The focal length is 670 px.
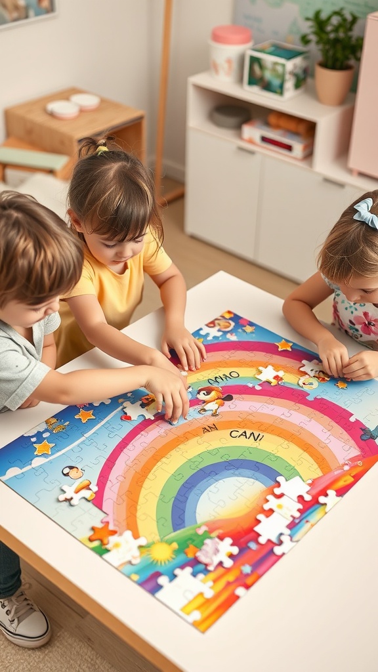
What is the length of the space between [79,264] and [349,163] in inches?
63.3

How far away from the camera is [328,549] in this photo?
102 centimetres

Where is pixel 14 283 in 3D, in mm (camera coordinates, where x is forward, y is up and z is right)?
(1028, 80, -267)

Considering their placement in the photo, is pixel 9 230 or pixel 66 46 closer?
pixel 9 230

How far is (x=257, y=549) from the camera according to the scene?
3.28ft

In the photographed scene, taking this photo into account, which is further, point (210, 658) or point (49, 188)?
point (49, 188)

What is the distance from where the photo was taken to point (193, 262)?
2943 millimetres

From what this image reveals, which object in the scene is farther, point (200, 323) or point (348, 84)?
point (348, 84)

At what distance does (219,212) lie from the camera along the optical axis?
2.93 metres

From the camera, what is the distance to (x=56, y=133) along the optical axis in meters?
2.68

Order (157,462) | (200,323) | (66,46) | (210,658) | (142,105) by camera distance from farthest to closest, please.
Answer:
1. (142,105)
2. (66,46)
3. (200,323)
4. (157,462)
5. (210,658)

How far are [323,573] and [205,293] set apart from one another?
765 millimetres

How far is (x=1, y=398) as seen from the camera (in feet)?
3.81

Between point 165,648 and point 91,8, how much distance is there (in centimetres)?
282

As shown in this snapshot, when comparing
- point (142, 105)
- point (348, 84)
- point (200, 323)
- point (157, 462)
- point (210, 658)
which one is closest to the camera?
point (210, 658)

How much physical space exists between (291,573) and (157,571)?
195 mm

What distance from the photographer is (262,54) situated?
251 cm

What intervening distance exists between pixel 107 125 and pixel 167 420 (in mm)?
1825

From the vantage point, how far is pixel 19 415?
4.03 feet

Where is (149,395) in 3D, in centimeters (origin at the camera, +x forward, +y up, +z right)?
(128, -11, -7)

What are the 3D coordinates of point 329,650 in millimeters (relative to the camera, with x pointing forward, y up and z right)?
(894, -418, 187)

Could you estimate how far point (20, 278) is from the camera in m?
1.03

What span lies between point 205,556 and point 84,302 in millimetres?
629
